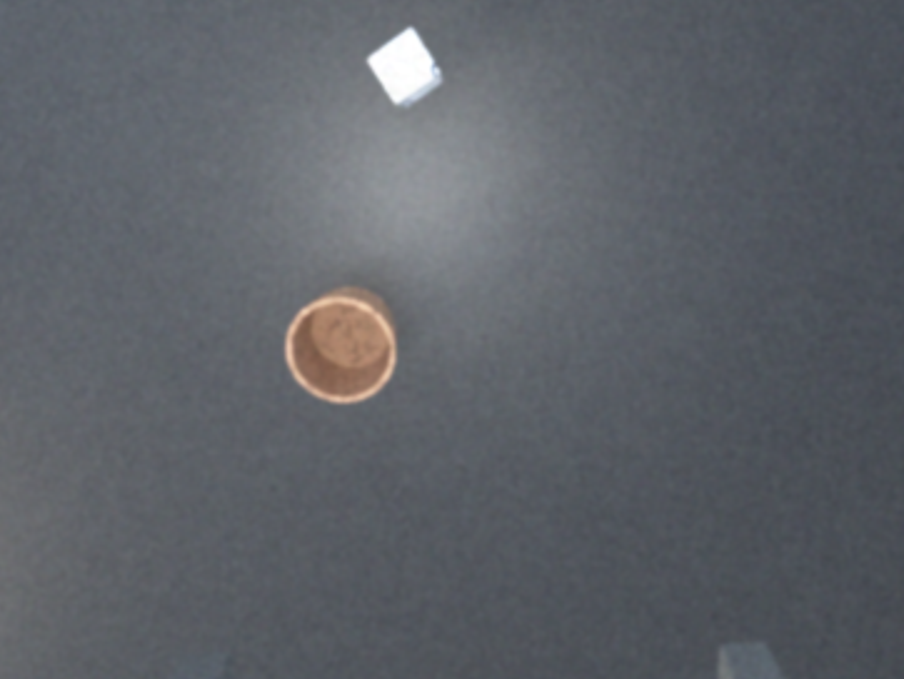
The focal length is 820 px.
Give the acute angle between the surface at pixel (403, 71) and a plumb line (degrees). 90°
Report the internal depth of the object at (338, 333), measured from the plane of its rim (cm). 3.6 centimeters
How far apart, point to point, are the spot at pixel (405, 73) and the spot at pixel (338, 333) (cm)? 12.3 centimeters
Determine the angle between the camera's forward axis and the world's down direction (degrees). 14°
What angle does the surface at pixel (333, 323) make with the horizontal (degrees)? 0°
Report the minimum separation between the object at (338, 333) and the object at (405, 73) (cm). 7.4 centimeters
